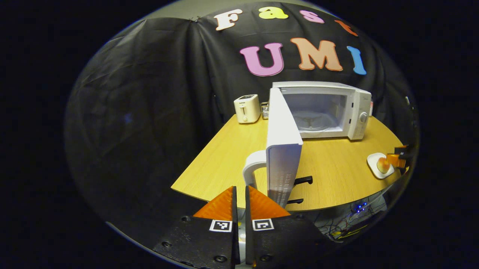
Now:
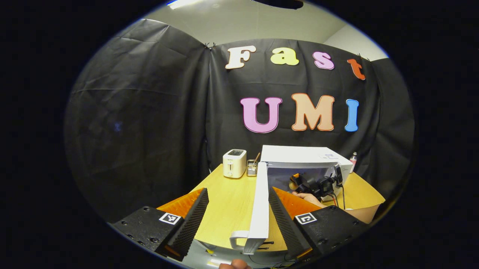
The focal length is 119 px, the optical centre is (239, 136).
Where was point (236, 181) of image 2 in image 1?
[252, 125]
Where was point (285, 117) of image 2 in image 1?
[289, 59]
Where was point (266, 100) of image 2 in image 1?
[266, 46]
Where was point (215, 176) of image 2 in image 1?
[230, 126]
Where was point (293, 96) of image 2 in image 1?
[292, 40]
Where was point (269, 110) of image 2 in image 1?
[272, 54]
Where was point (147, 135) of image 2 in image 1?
[151, 99]
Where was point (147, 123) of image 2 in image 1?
[149, 88]
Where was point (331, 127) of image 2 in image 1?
[340, 68]
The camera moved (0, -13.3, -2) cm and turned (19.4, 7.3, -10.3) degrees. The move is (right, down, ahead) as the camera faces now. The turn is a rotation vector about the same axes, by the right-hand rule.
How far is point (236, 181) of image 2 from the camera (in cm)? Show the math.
Same point in image 1: (252, 125)
Lens distortion: too large to triangulate
Depth ≈ 68.7 cm
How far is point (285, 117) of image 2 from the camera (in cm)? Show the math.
Same point in image 1: (289, 59)
Lens distortion: too large to triangulate
Depth ≈ 80.6 cm
